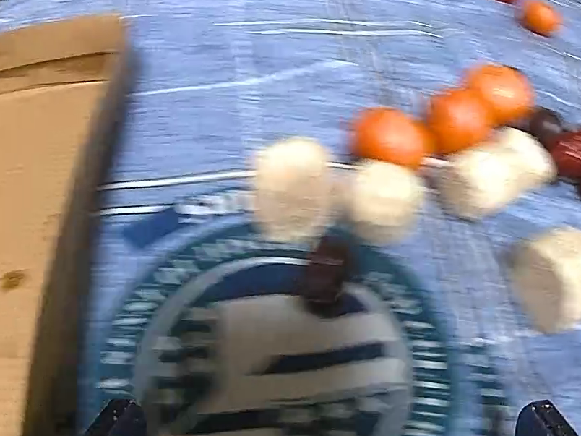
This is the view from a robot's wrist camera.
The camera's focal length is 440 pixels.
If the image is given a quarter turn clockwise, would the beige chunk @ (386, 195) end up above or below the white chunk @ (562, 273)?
Above.
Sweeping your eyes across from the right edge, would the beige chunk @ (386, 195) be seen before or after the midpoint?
Before.
